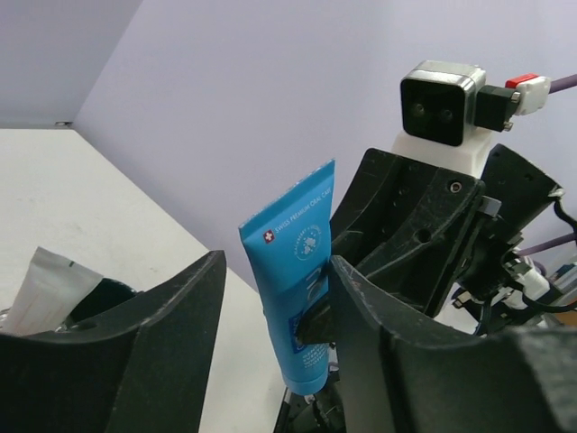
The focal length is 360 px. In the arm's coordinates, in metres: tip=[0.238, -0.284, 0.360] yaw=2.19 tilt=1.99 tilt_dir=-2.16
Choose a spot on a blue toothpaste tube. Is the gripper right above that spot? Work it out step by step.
Blue toothpaste tube: at (285, 238)
Where the gripper would land: below the picture
Gap right in the picture ≈ -0.008 m
Gap up in the picture ≈ -0.022 m, ignoring height (the point only appears above the landing spot because of the viewpoint)
Picture right, in the arm's axes = (cos(yaw), sin(yaw)) = (cos(2.19), sin(2.19)) = (-0.580, 0.814)
Picture up, in the arm's axes = (-sin(yaw), cos(yaw)) = (-0.814, -0.580)
Move = gap right × picture right + gap up × picture up = -0.008 × (-0.580, 0.814) + (-0.022) × (-0.814, -0.580) = (0.023, 0.006) m
Goal = tip + move = (0.238, -0.284) + (0.023, 0.006) = (0.261, -0.278) m
Length of the move = √(0.023² + 0.006²) = 0.024 m
Lined up (within 0.02 m)? 0.024 ≥ 0.02, so no
